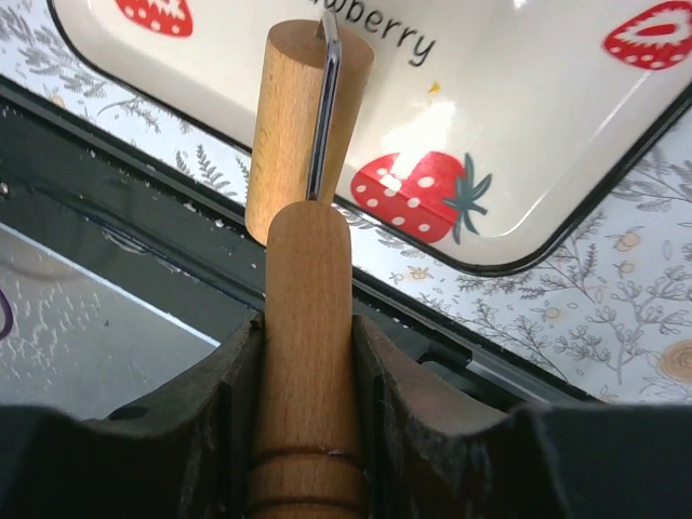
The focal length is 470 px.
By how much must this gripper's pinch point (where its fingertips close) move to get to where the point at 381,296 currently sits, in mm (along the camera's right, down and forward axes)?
(39, 9, 214)

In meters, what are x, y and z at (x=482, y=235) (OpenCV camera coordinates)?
(0.090, -0.016, 0.318)

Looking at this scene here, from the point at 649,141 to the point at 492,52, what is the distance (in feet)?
0.316

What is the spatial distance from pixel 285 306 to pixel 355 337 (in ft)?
0.071

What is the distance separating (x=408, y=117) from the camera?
28.7cm

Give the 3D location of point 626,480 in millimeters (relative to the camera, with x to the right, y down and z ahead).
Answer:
(18, 15, 32)

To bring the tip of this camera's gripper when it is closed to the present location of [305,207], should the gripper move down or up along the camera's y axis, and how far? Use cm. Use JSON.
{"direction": "up", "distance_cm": 3.7}

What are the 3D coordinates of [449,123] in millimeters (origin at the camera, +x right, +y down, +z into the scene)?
(61, -81, 284)

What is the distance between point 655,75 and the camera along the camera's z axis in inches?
9.83

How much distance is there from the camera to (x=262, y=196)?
0.651 ft

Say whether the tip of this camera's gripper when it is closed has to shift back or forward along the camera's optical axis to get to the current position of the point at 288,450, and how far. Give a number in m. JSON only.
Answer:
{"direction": "back", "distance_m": 0.042}

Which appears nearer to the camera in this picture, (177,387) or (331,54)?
(177,387)

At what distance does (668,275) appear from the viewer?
1.002 ft

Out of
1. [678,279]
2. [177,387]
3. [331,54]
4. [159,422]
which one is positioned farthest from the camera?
[678,279]

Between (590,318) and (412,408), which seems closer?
(412,408)

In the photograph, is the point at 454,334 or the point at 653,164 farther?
the point at 454,334

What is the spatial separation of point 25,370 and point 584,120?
621 mm

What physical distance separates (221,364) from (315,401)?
0.028 m

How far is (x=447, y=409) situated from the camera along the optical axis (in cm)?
7.5

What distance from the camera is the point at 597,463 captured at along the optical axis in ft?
0.107

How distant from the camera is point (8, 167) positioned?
37.5 centimetres

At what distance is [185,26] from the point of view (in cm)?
28.5

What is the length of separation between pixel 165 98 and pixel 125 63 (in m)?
0.035

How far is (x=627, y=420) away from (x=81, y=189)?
420 mm

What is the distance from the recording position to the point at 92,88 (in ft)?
1.062

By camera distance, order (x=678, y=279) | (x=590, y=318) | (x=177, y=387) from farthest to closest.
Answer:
1. (x=590, y=318)
2. (x=678, y=279)
3. (x=177, y=387)

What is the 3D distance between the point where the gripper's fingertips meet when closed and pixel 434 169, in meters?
0.183
